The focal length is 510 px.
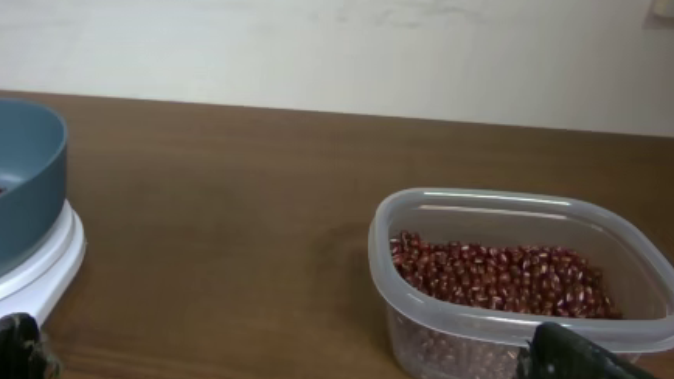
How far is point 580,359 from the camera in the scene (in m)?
0.085

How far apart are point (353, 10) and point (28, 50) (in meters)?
0.409

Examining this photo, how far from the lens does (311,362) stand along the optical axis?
30.7 centimetres

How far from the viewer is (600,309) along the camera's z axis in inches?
12.29

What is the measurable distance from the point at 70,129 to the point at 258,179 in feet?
0.784

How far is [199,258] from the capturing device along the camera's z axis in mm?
376

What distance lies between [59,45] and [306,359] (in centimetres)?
51.3

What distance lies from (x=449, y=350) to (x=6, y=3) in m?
0.622

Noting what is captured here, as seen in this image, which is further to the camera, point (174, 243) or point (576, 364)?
point (174, 243)

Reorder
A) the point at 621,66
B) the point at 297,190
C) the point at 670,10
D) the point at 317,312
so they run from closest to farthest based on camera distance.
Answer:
the point at 317,312 < the point at 297,190 < the point at 670,10 < the point at 621,66

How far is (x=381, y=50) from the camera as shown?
23.00 inches

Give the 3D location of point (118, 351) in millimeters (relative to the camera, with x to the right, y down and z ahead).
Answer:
(-132, 98, 298)

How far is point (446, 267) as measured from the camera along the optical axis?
324 mm

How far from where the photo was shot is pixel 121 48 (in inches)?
23.19

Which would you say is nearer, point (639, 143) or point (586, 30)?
point (586, 30)

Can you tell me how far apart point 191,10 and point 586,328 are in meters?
0.504

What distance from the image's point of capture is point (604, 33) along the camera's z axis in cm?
56.8

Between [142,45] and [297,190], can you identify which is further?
[142,45]

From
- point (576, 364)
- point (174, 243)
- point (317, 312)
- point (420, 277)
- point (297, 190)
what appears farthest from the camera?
point (297, 190)

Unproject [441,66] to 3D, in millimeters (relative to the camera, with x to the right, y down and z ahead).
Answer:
(120, -144, 592)

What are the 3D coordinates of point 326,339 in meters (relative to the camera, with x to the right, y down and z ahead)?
(-0.007, 0.094, 0.324)

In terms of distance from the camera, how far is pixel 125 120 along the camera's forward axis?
1.864 feet

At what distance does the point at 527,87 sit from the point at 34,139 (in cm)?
51.7
